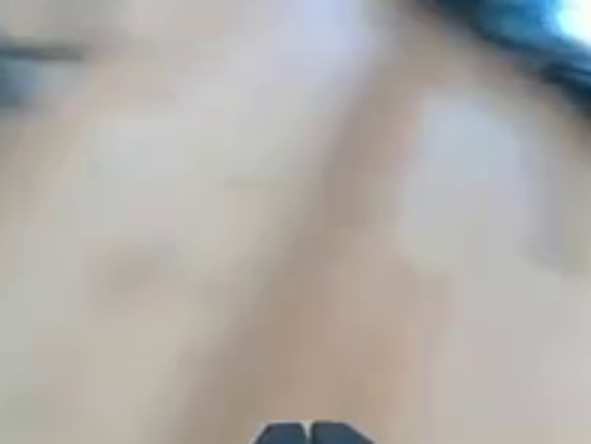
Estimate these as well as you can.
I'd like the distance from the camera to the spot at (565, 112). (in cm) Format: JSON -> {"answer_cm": 68.6}
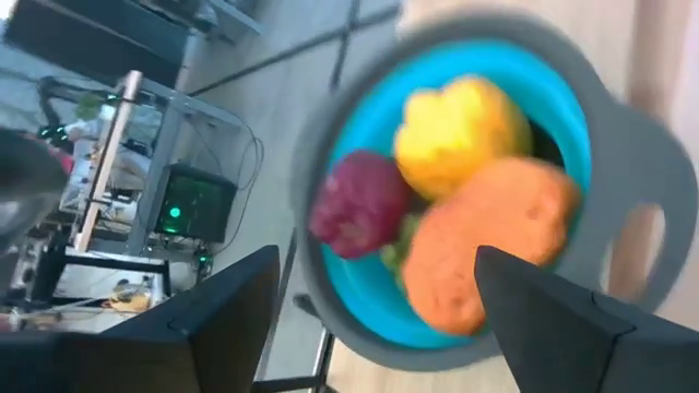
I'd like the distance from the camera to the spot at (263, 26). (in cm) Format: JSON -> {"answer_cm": 313.5}
